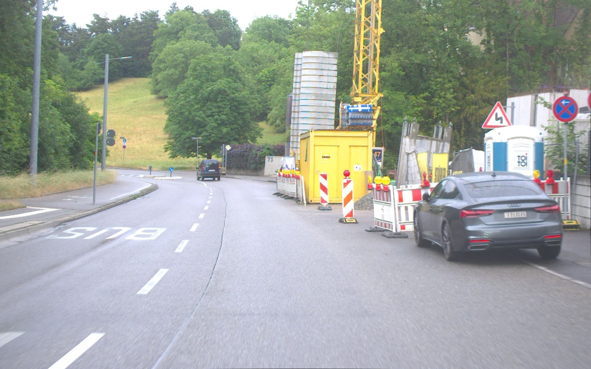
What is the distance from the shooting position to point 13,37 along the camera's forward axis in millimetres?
51798

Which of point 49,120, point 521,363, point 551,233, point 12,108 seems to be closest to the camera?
point 521,363

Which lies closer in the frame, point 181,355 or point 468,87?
point 181,355

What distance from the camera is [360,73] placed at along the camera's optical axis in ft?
190

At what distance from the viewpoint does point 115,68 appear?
7529 centimetres

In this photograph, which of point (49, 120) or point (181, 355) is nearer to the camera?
point (181, 355)

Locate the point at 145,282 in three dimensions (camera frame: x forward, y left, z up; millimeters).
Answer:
(13823, 1941, -1324)

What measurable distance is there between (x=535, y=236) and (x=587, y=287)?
2.66m

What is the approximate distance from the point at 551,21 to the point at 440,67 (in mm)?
7134

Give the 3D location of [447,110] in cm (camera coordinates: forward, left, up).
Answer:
(5536, -809, 366)

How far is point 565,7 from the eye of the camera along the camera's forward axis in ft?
186

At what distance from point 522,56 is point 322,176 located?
20785 mm

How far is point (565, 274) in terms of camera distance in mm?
15181

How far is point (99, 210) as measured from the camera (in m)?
31.8

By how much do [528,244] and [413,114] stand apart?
124ft

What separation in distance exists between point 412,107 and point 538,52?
729 cm

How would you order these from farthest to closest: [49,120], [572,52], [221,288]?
[572,52], [49,120], [221,288]

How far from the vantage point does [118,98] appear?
248 feet

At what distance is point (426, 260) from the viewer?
1707cm

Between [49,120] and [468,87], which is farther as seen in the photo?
[468,87]

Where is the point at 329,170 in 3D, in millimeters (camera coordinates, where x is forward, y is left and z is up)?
(40943, -1382, 396)

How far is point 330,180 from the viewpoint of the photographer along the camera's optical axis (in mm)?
36185

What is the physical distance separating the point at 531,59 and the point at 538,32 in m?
1.50
